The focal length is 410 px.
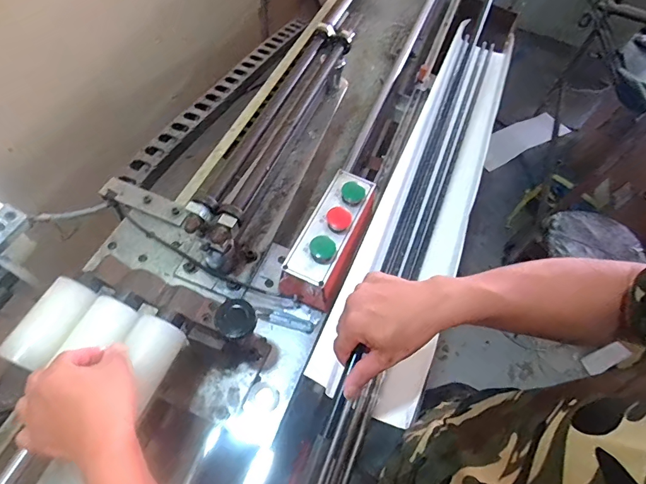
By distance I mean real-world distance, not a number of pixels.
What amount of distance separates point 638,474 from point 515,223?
5.459ft

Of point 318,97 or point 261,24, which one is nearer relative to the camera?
point 318,97

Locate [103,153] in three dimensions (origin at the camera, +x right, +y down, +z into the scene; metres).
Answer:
(-0.765, -0.309, 1.438)

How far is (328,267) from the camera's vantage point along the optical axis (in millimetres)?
616

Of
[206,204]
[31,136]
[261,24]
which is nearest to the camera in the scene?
[206,204]

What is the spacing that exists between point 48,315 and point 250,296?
0.923 feet

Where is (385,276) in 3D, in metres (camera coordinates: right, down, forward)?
(0.067, 0.037, 0.442)

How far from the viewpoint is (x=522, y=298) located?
1.298ft

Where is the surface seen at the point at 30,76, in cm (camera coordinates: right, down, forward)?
(-88.8, -50.3, 125.3)

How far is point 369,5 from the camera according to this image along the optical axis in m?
1.35

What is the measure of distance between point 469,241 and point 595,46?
905 millimetres

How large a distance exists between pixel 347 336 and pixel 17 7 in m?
1.40

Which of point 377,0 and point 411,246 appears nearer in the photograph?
point 411,246

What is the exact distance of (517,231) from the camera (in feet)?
5.67

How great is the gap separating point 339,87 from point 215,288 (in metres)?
0.56

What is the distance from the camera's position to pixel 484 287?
397 mm

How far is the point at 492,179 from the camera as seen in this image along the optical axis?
1.87 meters

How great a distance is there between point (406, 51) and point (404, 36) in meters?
0.09

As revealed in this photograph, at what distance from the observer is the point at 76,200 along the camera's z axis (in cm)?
144.8

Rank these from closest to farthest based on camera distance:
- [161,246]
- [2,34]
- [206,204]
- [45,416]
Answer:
[45,416] < [206,204] < [161,246] < [2,34]

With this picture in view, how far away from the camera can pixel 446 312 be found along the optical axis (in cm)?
39.4

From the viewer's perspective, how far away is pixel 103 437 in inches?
12.94

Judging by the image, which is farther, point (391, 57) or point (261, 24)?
point (261, 24)
